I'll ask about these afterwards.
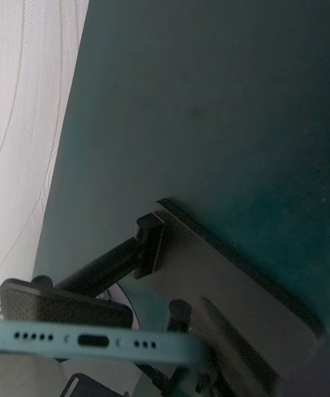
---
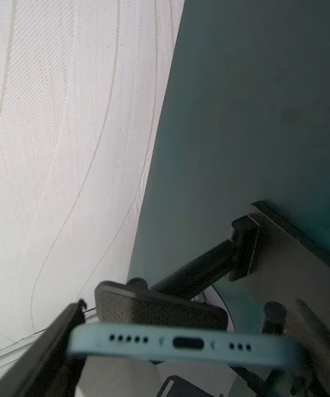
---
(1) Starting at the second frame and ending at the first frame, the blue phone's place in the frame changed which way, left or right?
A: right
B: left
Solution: B
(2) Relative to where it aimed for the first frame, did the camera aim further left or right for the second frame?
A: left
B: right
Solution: A
